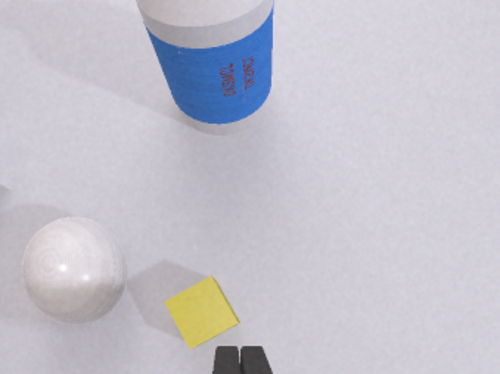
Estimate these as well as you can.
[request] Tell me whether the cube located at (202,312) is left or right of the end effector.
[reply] Left
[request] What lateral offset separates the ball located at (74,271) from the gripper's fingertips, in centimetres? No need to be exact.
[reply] 7 cm left
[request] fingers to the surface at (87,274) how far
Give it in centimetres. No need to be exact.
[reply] ~8 cm
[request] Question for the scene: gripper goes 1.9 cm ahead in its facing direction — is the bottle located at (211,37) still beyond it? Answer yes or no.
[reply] Yes
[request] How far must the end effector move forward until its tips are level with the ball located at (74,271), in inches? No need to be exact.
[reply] ~2 in
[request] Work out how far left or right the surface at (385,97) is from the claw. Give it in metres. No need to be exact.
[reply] 0.10 m right
